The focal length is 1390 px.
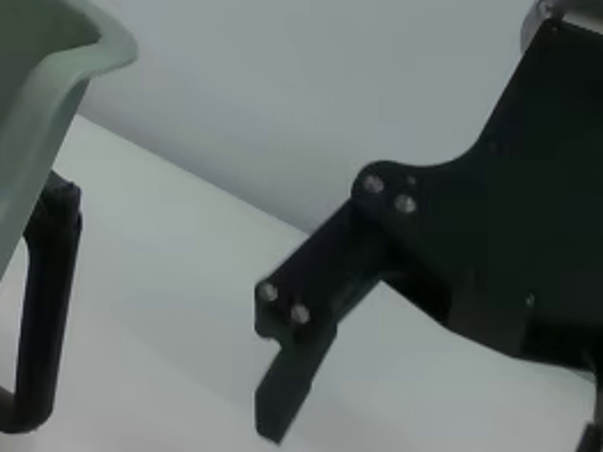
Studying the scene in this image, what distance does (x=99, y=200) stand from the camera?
0.822 metres

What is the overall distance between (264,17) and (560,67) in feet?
1.759

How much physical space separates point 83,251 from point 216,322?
0.265 feet

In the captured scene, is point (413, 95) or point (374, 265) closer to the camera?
point (374, 265)

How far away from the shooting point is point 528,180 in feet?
1.334

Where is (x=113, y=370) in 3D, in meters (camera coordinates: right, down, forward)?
(-0.084, 0.064, 0.626)

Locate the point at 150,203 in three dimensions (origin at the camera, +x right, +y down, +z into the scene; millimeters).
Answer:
(-93, -14, 857)

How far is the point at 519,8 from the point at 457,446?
306 mm

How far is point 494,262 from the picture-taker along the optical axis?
401 millimetres

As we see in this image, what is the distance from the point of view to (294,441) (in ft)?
2.096

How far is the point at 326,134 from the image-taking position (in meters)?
0.936

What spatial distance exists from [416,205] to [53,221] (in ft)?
0.433

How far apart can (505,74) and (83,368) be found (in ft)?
1.289

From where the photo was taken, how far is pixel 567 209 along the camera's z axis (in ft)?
1.319

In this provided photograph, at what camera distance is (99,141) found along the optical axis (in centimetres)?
92.8

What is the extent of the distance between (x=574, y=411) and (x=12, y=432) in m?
0.428

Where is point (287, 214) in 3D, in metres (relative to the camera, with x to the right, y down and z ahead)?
(-0.009, -0.008, 0.954)

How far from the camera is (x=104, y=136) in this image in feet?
3.099

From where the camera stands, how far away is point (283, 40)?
0.932m
